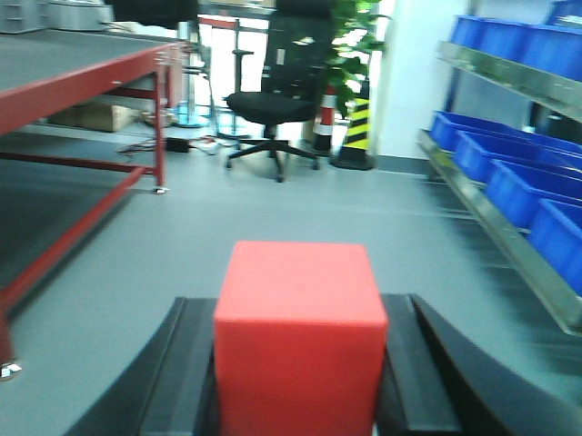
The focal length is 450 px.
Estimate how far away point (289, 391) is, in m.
0.087
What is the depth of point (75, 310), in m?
1.594
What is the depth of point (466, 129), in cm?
248.4
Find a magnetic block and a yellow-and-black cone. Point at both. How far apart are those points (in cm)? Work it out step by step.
Magnetic block: at (302, 320), depth ≈ 8.2 cm
Yellow-and-black cone: at (352, 156), depth ≈ 324.0 cm
Gap in the image plane ≈ 55.8 cm
Depth gap = 324.0 - 8.2 = 315.8 cm
Total distance = √(gap in the image plane² + depth gap²) = √(55.8² + 315.8²) = 320.7 cm
